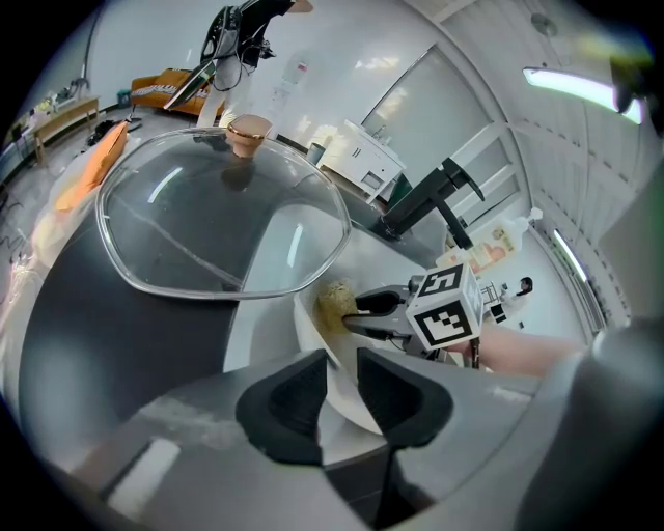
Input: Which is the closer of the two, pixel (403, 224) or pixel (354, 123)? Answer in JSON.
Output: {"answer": "pixel (403, 224)"}
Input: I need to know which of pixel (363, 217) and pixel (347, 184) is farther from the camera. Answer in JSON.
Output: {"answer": "pixel (347, 184)"}
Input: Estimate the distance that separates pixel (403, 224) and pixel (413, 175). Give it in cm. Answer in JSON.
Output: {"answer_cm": 274.0}
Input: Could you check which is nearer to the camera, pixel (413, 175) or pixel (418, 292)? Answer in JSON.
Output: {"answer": "pixel (418, 292)"}
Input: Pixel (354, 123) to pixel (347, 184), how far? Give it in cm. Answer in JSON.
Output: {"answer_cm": 86.6}
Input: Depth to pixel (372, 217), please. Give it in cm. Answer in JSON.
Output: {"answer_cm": 29.9}
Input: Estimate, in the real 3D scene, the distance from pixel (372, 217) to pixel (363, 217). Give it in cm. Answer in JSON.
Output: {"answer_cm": 3.1}
